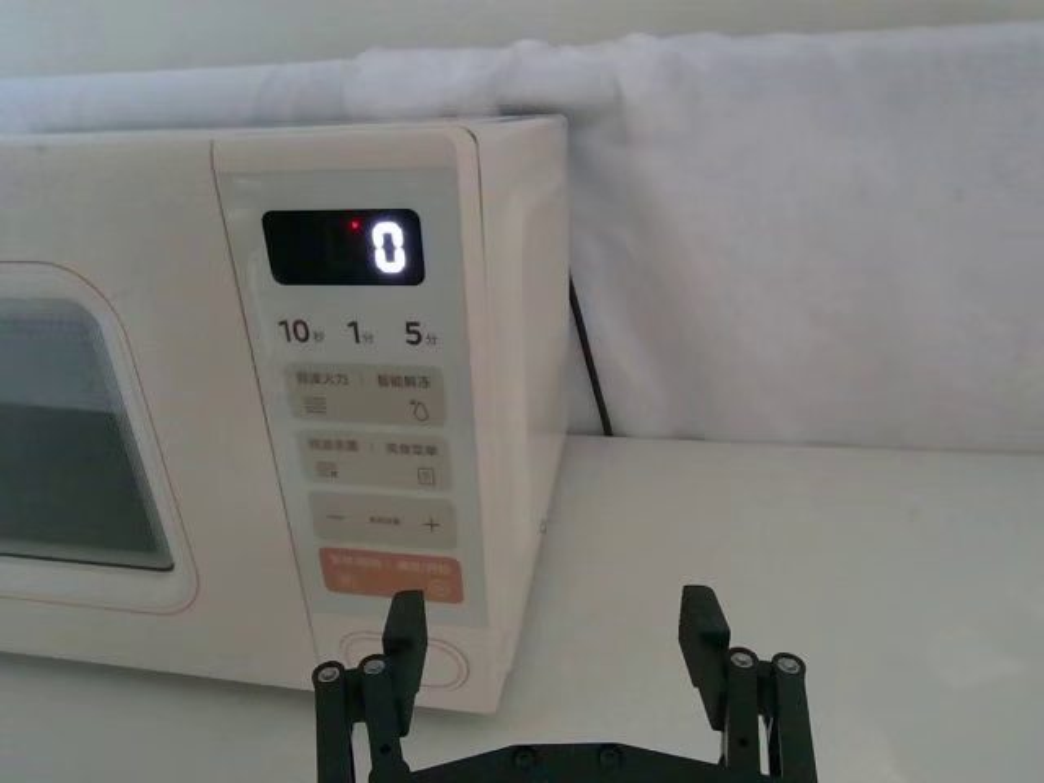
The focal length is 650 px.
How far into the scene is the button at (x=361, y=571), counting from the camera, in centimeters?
25.7 cm
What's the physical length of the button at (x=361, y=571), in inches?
2.3 in
